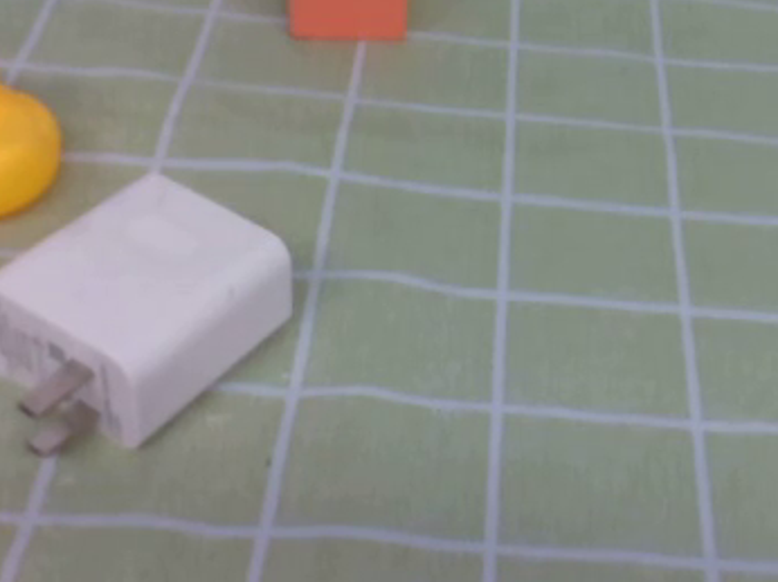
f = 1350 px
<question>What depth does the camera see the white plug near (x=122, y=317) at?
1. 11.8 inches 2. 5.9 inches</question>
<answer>1</answer>
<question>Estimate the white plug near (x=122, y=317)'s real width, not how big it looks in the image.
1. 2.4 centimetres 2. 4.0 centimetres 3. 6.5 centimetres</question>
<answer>3</answer>
